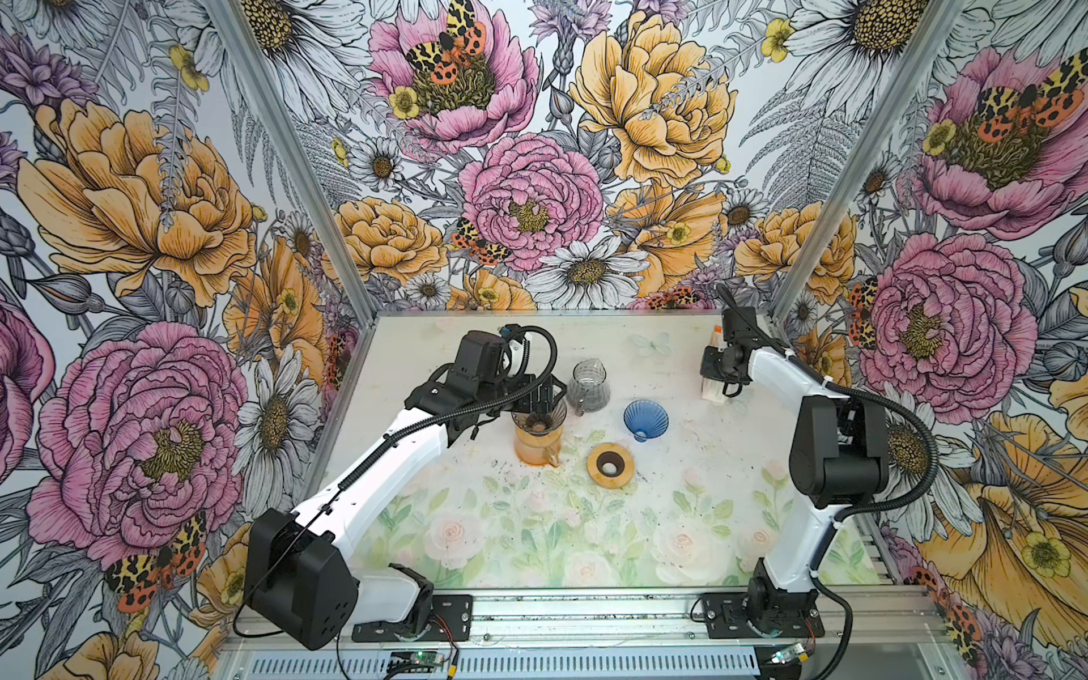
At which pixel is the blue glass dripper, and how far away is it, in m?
(645, 419), 0.975 m
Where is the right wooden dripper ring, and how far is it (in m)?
(611, 483), 0.892 m
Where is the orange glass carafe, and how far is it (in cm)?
(531, 449), 89.4 cm
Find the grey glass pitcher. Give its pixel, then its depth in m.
(593, 393), 0.989 m
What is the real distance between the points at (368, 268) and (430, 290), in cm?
17.0
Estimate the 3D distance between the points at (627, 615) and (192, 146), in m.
1.06
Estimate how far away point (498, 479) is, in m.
0.92
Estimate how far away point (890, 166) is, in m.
0.87
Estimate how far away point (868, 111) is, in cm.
86.5
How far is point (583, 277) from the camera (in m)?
1.19
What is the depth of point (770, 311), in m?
1.27
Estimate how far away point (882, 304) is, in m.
0.89
